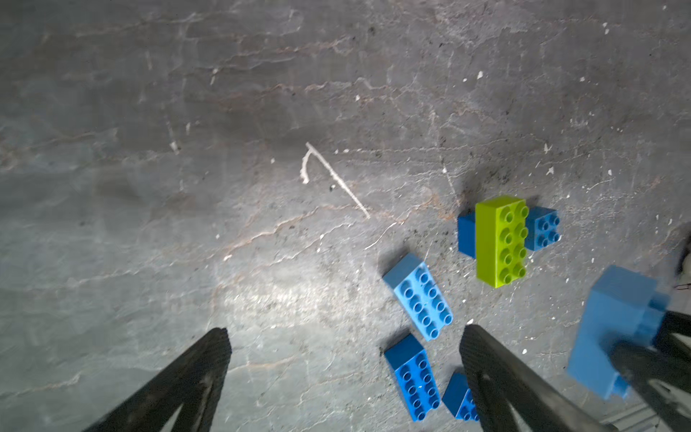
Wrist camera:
Q: Scanning upward from the bottom edge of the image, which of the lime-green long lego brick @ [500, 213] or the small blue brick @ [409, 279] do you hit first?
A: the small blue brick
Q: Would the blue square studded brick @ [543, 218] be cut away before the middle if you cropped the photo bit by bit from its right side?
A: yes
Q: Picture this frame reflected across its horizontal center line. On which side of the small blue brick @ [409, 279], left or right, does the blue square studded brick @ [543, 218] land?
A: right
Q: From the wrist camera's view, if the gripper slides right, is it moving toward or away from the lime-green long lego brick @ [500, 213]?
A: toward
Q: Which way should the lime-green long lego brick @ [500, 213] be pushed to move it toward the nearest side edge of the photo, right or left?
A: right
